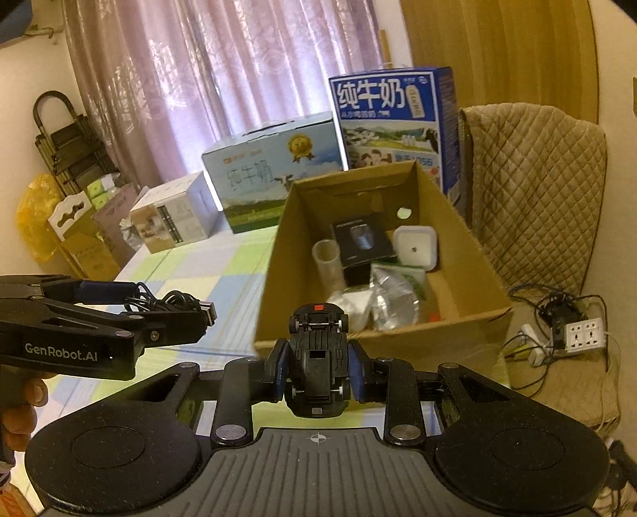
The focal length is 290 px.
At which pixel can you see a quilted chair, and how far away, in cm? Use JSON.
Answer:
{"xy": [534, 191], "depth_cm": 53.0}

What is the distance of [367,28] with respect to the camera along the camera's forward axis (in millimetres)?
967

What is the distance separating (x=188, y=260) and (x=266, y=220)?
197 millimetres

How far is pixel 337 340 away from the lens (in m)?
0.139

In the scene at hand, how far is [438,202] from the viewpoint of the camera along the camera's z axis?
369 mm

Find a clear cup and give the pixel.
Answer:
[328,262]

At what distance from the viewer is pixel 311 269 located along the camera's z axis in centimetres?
48.7

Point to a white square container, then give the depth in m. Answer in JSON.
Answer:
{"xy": [414, 247], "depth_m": 0.419}

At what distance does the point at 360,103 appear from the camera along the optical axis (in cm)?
48.9

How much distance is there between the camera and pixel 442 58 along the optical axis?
1.471ft

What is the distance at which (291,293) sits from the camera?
367 millimetres

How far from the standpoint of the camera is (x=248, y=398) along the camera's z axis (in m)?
0.072

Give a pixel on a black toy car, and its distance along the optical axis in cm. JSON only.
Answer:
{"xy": [318, 358], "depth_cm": 13.2}

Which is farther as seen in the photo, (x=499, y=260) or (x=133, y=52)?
(x=133, y=52)

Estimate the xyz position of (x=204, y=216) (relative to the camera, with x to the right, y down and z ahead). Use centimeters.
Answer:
(-27.4, -14.5, 68.1)

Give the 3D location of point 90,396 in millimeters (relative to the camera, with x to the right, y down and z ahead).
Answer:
(-392, 210, 373)

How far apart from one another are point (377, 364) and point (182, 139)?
1781 millimetres

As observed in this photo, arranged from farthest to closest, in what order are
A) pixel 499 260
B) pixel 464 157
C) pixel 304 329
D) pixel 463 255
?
pixel 499 260, pixel 464 157, pixel 463 255, pixel 304 329

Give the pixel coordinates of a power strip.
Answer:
[581, 334]

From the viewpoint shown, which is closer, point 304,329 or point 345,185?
point 304,329

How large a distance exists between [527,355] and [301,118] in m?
0.748

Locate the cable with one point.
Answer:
(171,304)

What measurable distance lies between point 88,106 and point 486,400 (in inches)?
94.52
